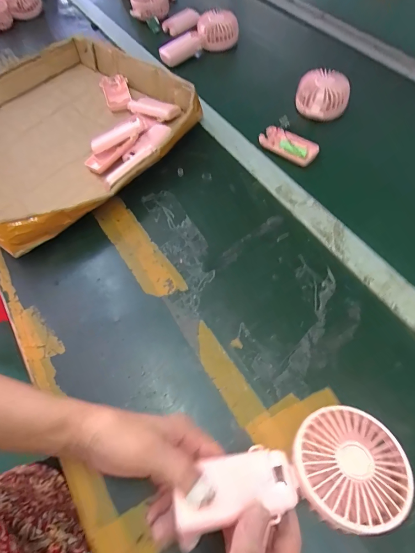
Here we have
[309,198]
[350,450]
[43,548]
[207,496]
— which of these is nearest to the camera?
[207,496]

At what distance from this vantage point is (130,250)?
471 millimetres

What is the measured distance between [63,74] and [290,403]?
77.5cm

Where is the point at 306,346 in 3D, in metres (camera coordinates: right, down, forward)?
(0.114, 0.080, 0.392)

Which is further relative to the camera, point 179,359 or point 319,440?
point 179,359

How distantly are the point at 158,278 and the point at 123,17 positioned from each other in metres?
1.058

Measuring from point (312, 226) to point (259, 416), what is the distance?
267mm

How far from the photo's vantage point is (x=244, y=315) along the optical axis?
16.28 inches

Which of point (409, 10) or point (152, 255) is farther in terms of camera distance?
point (409, 10)

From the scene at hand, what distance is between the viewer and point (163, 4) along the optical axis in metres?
0.879

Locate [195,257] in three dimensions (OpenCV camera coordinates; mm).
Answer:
(-16, -26, 463)

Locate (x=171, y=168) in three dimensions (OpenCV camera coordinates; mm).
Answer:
(-58, -173, 545)

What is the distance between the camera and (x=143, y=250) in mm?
468

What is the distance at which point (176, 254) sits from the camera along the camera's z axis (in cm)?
47.1

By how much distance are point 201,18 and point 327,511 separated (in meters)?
0.906

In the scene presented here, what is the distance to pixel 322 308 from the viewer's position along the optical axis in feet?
1.365

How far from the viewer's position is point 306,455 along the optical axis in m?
0.265

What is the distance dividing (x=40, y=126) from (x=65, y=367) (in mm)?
485

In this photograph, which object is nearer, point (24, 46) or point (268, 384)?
point (268, 384)

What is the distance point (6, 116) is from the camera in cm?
64.6

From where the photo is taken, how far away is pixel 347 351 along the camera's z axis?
0.389 meters

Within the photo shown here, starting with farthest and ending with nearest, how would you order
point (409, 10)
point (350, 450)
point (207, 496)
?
point (409, 10) → point (350, 450) → point (207, 496)

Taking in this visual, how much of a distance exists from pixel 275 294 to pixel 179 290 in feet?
0.400
